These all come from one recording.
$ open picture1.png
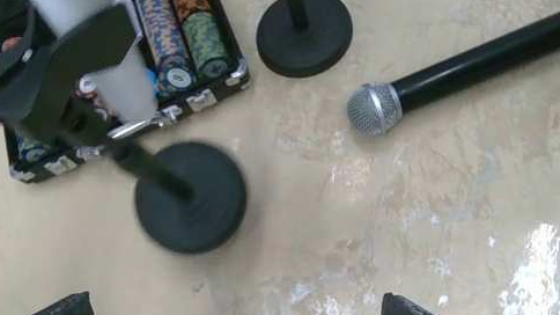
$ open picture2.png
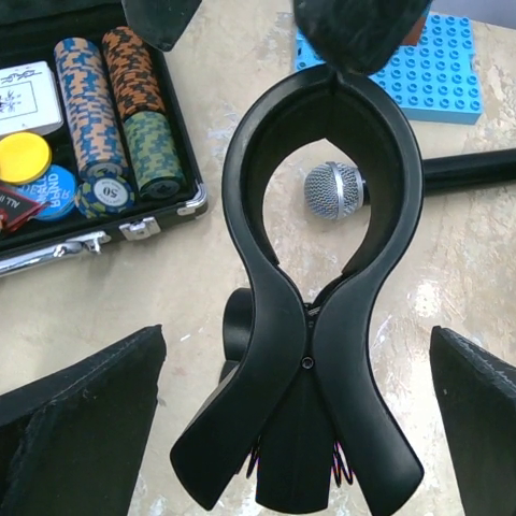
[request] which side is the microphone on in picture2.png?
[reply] Right
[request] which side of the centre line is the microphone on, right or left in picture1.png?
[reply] Right
